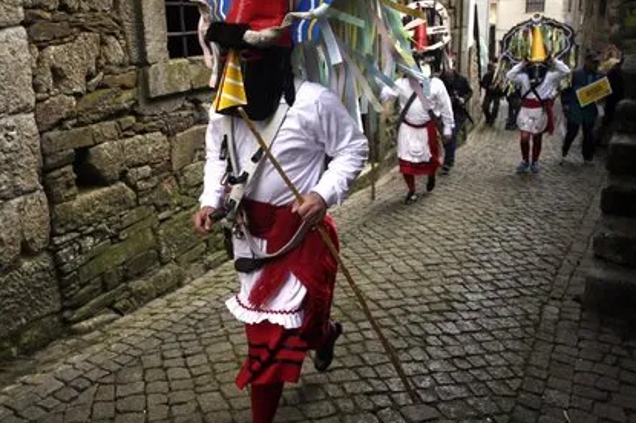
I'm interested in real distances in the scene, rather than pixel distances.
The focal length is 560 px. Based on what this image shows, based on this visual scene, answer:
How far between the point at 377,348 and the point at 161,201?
2.02 metres

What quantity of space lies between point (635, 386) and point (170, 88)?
3.60m

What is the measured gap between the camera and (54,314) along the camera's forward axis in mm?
3680

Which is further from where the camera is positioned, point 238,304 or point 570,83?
point 570,83

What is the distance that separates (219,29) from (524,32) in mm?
7759

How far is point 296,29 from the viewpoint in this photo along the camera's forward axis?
2.32 metres

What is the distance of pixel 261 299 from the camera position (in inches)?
101

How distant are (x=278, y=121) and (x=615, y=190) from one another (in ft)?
9.63

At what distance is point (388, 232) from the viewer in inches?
238

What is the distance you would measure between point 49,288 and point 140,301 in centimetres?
83

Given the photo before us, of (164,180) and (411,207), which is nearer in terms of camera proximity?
(164,180)

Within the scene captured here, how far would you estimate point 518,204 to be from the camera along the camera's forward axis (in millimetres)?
7139

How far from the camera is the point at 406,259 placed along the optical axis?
17.3ft

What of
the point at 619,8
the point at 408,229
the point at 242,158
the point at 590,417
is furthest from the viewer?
the point at 619,8

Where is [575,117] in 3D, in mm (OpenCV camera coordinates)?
(4068, -1508, 9262)

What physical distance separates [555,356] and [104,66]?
3.50 m

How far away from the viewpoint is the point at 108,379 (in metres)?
3.35

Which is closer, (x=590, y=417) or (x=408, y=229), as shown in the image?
(x=590, y=417)

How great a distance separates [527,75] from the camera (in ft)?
28.2

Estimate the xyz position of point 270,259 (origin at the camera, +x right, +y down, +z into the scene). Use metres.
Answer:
(-0.22, 0.22, 2.59)

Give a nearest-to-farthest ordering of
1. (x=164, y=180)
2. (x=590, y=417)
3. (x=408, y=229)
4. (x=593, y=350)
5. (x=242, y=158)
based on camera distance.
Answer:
(x=242, y=158) → (x=590, y=417) → (x=593, y=350) → (x=164, y=180) → (x=408, y=229)

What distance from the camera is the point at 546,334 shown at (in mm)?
3926

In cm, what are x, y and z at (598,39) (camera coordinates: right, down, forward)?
(969, -601, 2018)
